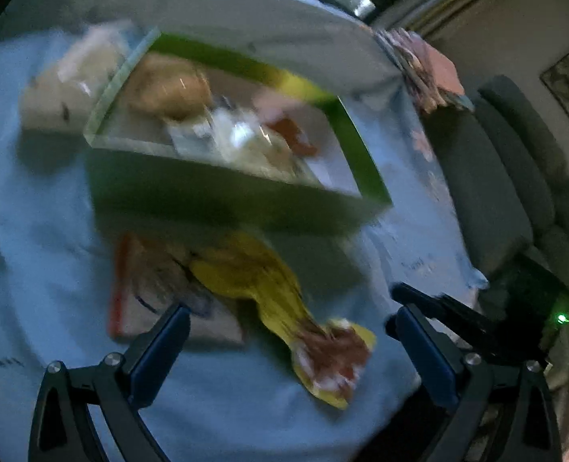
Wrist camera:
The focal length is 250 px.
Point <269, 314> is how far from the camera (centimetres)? Approx. 16.1 cm.
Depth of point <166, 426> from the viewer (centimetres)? Approx. 10.0 cm.
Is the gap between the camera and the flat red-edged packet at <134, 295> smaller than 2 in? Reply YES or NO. NO.
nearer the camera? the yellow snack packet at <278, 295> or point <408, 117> The yellow snack packet at <278, 295>.
